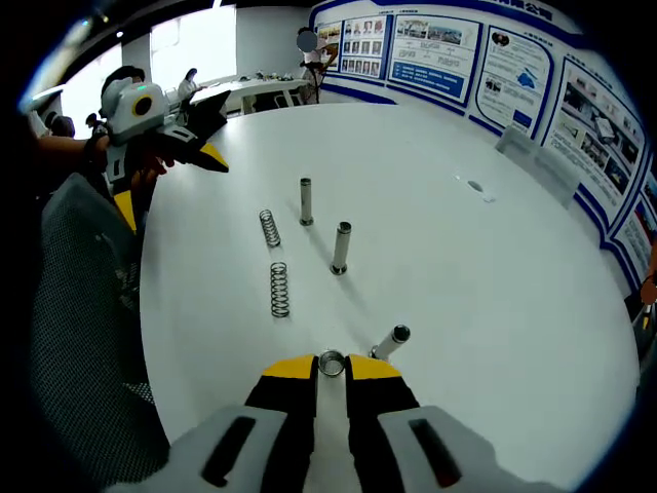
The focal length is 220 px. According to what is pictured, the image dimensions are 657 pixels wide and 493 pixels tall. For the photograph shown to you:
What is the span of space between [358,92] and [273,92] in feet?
4.822

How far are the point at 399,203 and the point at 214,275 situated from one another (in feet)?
0.863

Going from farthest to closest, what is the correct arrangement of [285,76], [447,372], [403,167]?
[285,76], [403,167], [447,372]

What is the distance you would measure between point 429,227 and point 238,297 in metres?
0.249

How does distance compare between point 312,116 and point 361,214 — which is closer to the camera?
point 361,214

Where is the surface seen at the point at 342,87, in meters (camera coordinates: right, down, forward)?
(0.160, -2.661, 2.750)

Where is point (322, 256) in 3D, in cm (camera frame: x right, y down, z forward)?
(-1.0, 0.3, 23.0)

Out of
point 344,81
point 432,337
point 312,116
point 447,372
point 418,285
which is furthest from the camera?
point 344,81

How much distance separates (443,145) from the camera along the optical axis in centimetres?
53.2

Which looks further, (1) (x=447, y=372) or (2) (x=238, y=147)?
(2) (x=238, y=147)

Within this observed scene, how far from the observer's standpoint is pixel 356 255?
0.234 meters

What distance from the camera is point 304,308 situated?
0.191m

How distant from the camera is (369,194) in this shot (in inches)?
12.22

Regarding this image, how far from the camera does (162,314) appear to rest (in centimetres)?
16.7

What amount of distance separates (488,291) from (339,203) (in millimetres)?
227

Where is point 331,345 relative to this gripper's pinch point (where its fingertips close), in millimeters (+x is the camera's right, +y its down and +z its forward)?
(-5, 16, 45)

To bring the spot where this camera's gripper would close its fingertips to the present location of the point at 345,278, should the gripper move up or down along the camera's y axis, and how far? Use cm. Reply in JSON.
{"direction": "up", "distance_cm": 3.6}

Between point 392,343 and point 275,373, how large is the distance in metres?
0.077

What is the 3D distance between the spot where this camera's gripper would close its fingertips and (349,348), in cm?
4.8

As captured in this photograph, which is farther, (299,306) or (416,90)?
(416,90)

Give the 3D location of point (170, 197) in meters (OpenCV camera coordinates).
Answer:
(-0.279, -0.096, 0.289)

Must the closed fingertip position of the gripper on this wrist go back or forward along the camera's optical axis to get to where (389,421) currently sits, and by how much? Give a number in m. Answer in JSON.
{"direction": "back", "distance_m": 0.075}

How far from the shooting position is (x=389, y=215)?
0.929 feet

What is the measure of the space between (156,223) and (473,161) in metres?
0.747

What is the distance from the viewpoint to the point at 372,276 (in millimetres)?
217

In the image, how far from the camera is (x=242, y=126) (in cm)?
51.8

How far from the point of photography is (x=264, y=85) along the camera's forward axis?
1485 mm
